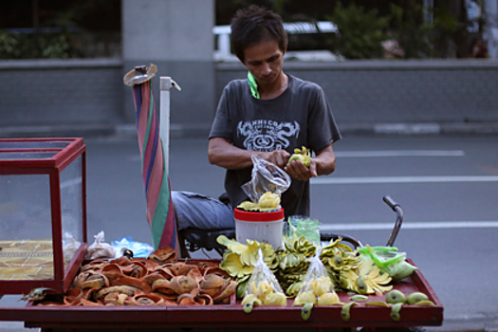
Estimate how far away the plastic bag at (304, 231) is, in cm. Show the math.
Edges: (289, 230), (319, 230)
Actual size: about 14.5 cm
Size in the image = 319 - 289 = 30 px
Focal length: about 560 px
Depth = focal length * actual size / size in the image = 560 * 14.5 / 30 = 270.7 cm
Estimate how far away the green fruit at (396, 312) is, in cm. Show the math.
Edges: (399, 302), (394, 320)
Actual size: about 6.7 cm
Size in the image = sqrt((399 - 394)^2 + (320 - 302)^2) = 19 px
Depth = focal length * actual size / size in the image = 560 * 6.7 / 19 = 197.5 cm
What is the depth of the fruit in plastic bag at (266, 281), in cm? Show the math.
Edges: (260, 248), (260, 305)
Actual size: about 21.4 cm
Size in the image = 305 - 248 = 57 px
Depth = focal length * actual size / size in the image = 560 * 21.4 / 57 = 210.2 cm
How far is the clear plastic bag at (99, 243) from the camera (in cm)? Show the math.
Edges: (87, 253), (116, 253)
Actual size: about 14.4 cm
Size in the image = 116 - 87 = 29 px
Depth = focal length * actual size / size in the image = 560 * 14.4 / 29 = 278.1 cm
